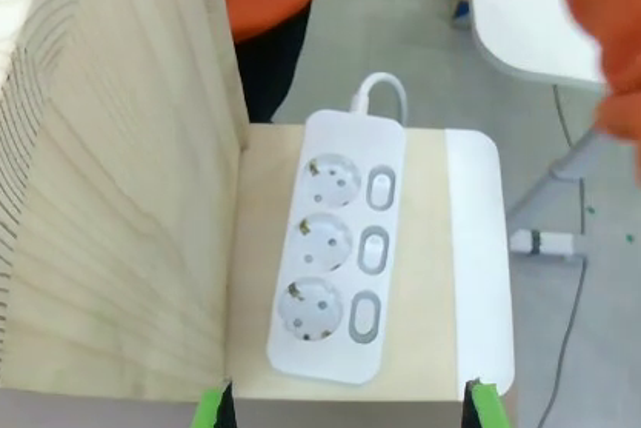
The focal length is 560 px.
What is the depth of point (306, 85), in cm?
155.9
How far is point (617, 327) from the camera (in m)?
1.34
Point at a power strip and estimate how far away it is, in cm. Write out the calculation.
Position in the image: (334, 268)
Opposite edges: (285, 238), (394, 252)
Size in pixels = √((394 − 285)² + (252 − 238)²) = 110 px
Actual size ≈ 6.8 cm
Depth = focal length × actual size / size in pixels = 560 × 6.8 / 110 = 34.6 cm
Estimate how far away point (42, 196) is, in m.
0.11
